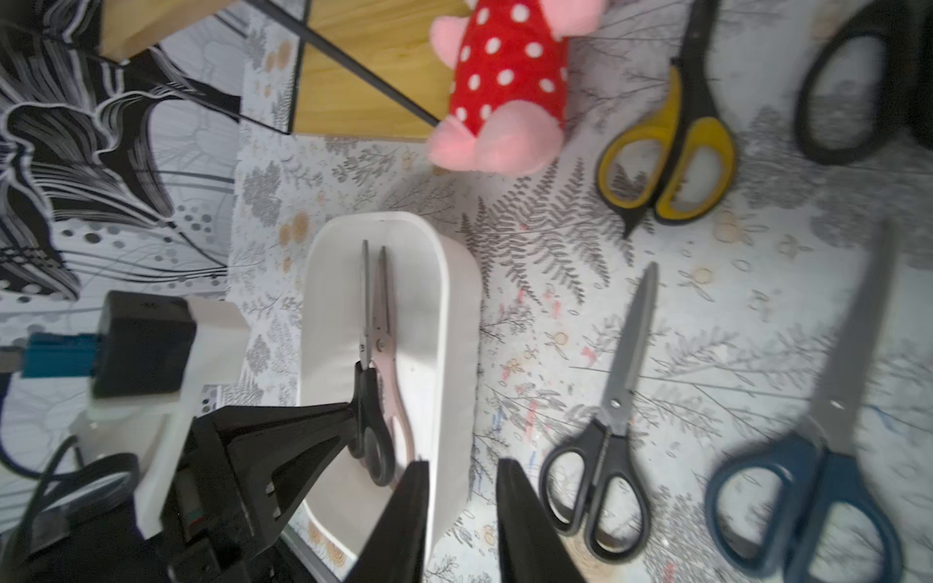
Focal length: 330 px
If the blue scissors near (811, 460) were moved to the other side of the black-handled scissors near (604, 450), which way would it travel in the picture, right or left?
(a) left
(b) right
(a)

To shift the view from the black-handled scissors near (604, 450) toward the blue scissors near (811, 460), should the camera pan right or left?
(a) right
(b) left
(a)

